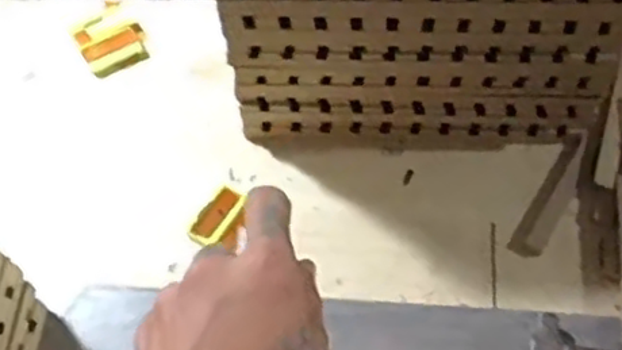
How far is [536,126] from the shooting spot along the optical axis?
0.825 meters

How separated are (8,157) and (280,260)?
0.621 meters

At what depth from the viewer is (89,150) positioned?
0.891 meters

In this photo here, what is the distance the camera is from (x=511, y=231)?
0.816m

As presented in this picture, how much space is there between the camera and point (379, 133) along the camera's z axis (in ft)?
2.803

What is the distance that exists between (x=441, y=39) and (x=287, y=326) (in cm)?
45.8

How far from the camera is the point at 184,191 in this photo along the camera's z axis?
2.854 feet

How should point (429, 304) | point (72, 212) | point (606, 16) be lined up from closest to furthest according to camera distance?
point (606, 16) < point (429, 304) < point (72, 212)

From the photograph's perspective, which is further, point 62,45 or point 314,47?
point 62,45

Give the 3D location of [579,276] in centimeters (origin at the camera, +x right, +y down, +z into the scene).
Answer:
(26.2, 9.9, 79.1)

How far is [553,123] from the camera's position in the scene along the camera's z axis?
0.821m

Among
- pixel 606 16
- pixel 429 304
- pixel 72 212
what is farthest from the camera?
pixel 72 212

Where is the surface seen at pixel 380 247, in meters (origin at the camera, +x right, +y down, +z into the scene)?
(0.069, 0.072, 0.816)

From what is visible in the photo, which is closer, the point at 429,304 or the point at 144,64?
the point at 429,304

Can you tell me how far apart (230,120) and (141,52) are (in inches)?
5.31

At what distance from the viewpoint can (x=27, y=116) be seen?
0.904m

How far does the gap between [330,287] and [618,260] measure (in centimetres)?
28.1

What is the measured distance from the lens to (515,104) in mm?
796

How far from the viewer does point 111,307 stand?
79.1 cm

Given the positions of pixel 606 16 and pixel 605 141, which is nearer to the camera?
pixel 606 16

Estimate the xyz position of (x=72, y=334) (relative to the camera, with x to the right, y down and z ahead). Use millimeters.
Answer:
(-216, 145, 786)

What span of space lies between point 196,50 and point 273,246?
62.9 cm

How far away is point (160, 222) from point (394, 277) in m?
0.244
